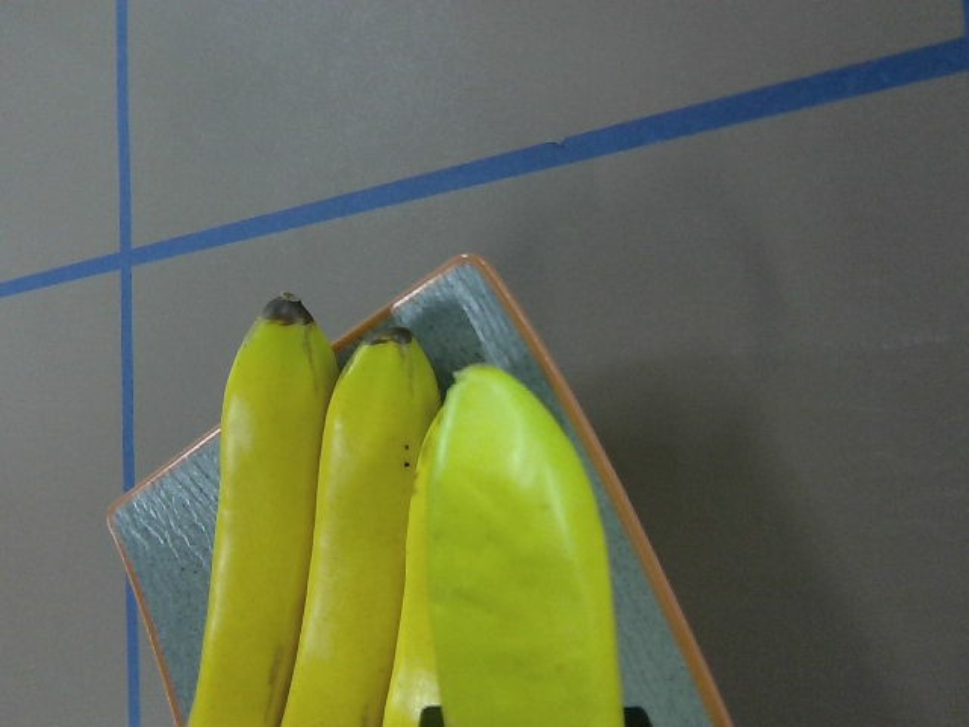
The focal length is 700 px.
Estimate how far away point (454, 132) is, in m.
0.29
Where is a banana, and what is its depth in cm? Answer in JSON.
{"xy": [280, 382], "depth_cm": 21.0}
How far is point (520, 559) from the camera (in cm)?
15.4
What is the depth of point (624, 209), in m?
0.25
